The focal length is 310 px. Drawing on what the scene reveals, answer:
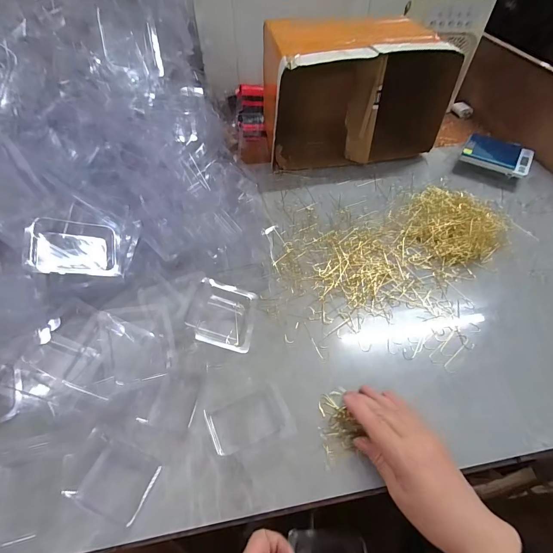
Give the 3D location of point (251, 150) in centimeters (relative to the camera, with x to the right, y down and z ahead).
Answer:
(-6.2, -30.9, 77.1)

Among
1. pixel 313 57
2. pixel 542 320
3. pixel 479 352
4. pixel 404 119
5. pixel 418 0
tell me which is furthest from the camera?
pixel 418 0

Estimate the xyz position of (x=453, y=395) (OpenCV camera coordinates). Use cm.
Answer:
(21.2, 14.3, 37.8)

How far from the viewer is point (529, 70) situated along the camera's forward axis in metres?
0.728

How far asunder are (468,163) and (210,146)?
557 millimetres

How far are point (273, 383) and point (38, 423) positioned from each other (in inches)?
10.12

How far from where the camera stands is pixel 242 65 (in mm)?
807

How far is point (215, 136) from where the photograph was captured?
61.1 centimetres

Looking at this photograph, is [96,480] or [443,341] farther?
[443,341]

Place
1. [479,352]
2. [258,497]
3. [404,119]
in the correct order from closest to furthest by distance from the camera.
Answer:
[258,497]
[479,352]
[404,119]

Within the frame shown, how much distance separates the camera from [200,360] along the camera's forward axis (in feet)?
1.296

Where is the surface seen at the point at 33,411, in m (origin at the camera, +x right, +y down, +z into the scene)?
(-0.264, 0.147, 0.342)

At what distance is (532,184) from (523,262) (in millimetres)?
246

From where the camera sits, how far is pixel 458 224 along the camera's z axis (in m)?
0.528

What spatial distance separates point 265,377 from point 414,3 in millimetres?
931

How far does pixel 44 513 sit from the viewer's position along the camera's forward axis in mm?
306

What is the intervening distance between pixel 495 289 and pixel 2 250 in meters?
0.663

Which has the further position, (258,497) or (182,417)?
(182,417)

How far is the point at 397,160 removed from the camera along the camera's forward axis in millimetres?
714

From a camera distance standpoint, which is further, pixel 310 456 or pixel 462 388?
pixel 462 388

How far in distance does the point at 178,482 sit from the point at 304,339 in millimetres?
209

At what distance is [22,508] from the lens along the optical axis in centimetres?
30.8

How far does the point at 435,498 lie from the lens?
0.262m
